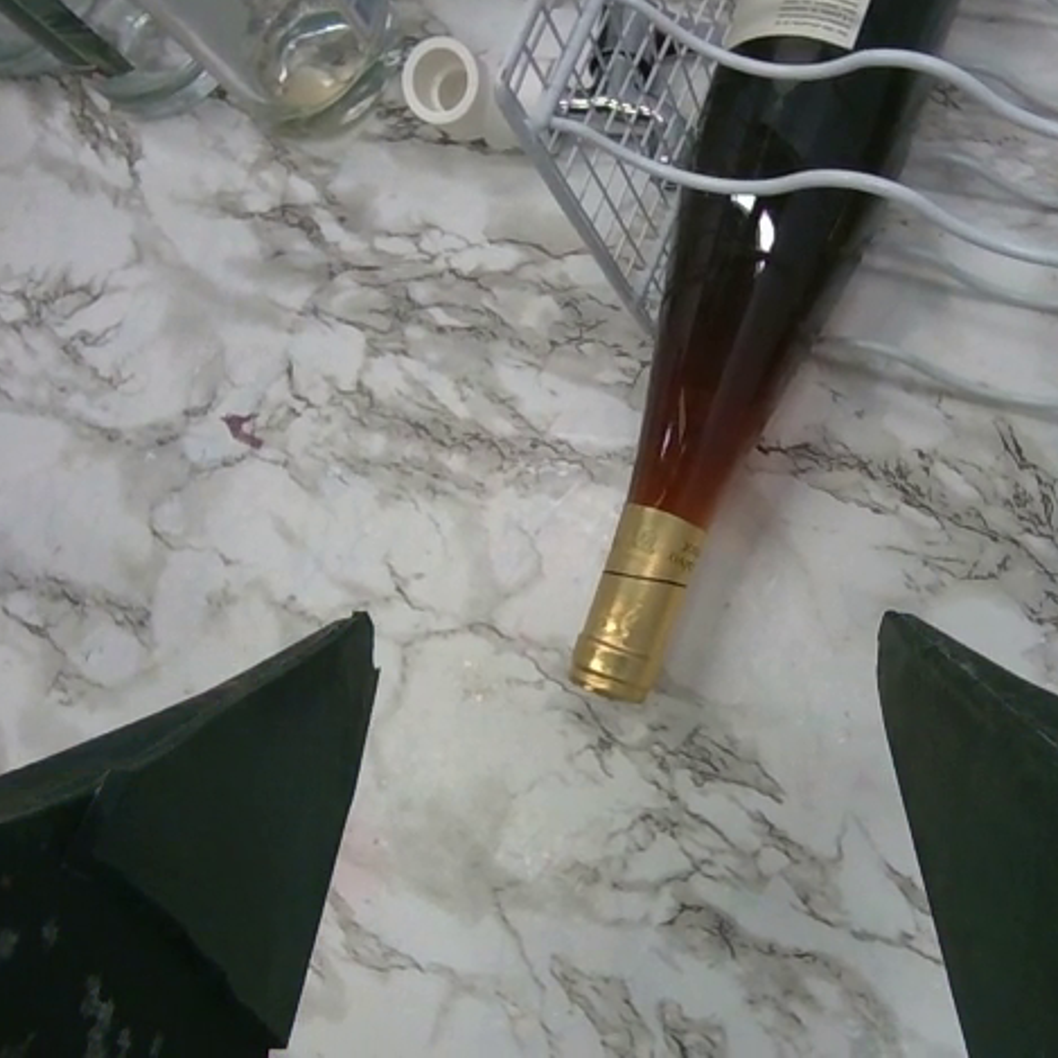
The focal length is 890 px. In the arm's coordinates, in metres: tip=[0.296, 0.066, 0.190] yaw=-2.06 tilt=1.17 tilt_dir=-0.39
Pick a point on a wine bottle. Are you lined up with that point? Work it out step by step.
Wine bottle: pixel (756, 262)
Going straight down, the gripper lands at: (761, 716)
Error right in the picture ~ 0.014 m
Error up in the picture ~ 0.138 m
Picture right, in the arm's axes = (cos(yaw), sin(yaw)) = (cos(-2.06), sin(-2.06)) = (-0.470, -0.883)
Picture up, in the arm's axes = (-sin(yaw), cos(yaw)) = (0.883, -0.470)
Move = error right * picture right + error up * picture up = 0.014 * (-0.470, -0.883) + 0.138 * (0.883, -0.470) = (0.115, -0.077) m
Goal = tip + move = (0.296, 0.066) + (0.115, -0.077) = (0.411, -0.011) m
Length of the move = sqrt(0.115**2 + (-0.077)**2) = 0.138 m
Lined up (within 0.02 m)? 0.138 >= 0.02, so no
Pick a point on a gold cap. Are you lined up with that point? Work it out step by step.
Gold cap: pixel (653, 560)
Going straight down, the gripper lands at: (761, 716)
Error right in the picture ~ -0.026 m
Error up in the picture ~ 0.047 m
Picture right, in the arm's axes = (cos(yaw), sin(yaw)) = (cos(-2.06), sin(-2.06)) = (-0.470, -0.883)
Picture up, in the arm's axes = (-sin(yaw), cos(yaw)) = (0.883, -0.470)
Move = error right * picture right + error up * picture up = -0.026 * (-0.470, -0.883) + 0.047 * (0.883, -0.470) = (0.054, 0.001) m
Goal = tip + move = (0.296, 0.066) + (0.054, 0.001) = (0.350, 0.067) m
Length of the move = sqrt(0.054**2 + 0.001**2) = 0.054 m
Lined up (within 0.02 m)? 0.054 >= 0.02, so no
